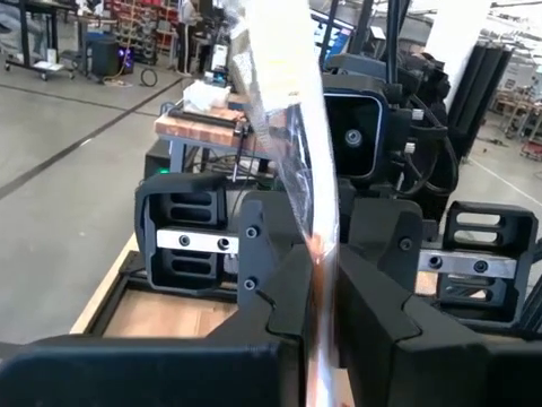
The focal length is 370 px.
Could you tell me how far apart the wrapped handle at 314,244 and the surface at 308,309 really are? Give it in metres.

About 0.027 metres

Depth estimate for the surface at 85,222, please. Give it in metres.

About 2.345 metres

So how far away from us is the wrapped handle at 314,244 in this picture? Give it in metres.

About 0.103 metres

Identify the one closer to the camera: the surface at 66,102 or the surface at 238,52.

The surface at 238,52

Compute the depth of the surface at 311,141 in camera coordinates. Give it in metres.

About 0.100 metres

How far off is the surface at 69,216 from whoever took this picture? Give it in metres.

About 2.363 metres

I need to know which is nearer the camera, the surface at 394,150 or the surface at 308,309.

The surface at 308,309

Let me check the distance from the surface at 238,52 to the surface at 311,141. Give it in metres.

About 0.031 metres

